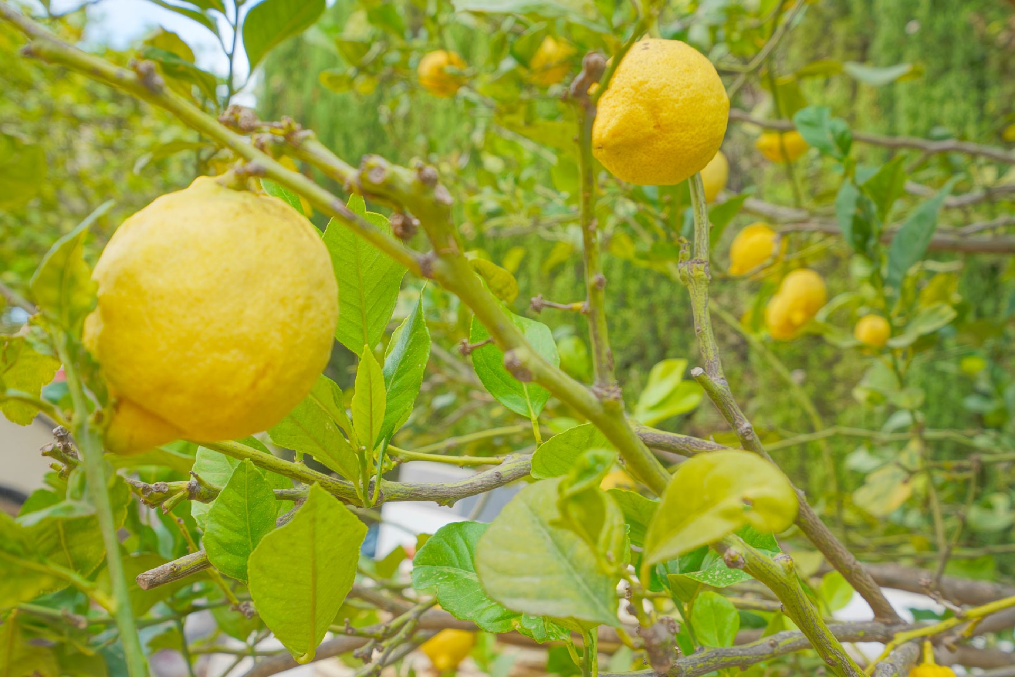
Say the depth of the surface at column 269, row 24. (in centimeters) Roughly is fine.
45 cm
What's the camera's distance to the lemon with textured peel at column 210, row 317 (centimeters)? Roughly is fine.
27 cm
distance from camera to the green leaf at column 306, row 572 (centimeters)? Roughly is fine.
33 cm
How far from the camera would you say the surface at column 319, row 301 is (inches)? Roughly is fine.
11 in
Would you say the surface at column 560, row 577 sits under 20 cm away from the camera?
no
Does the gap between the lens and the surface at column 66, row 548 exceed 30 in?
no
